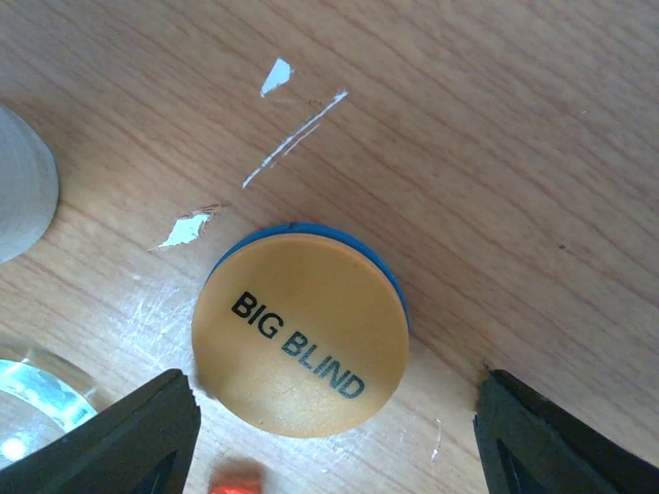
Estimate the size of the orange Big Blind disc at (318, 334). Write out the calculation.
Physical size ≈ 4.8 cm
Edge pixels: (193, 334), (407, 334)
Apparent size = 407 − 193 = 214 px
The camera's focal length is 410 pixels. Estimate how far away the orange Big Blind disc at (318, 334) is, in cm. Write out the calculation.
Depth = focal length × physical size ÷ apparent size = 410 × 4.8 ÷ 214 = 9.2 cm
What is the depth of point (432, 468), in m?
0.103
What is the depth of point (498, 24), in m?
0.077
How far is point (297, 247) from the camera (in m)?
0.084
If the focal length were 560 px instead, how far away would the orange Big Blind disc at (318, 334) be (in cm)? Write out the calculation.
Depth = focal length × physical size ÷ apparent size = 560 × 4.8 ÷ 214 = 12.6 cm
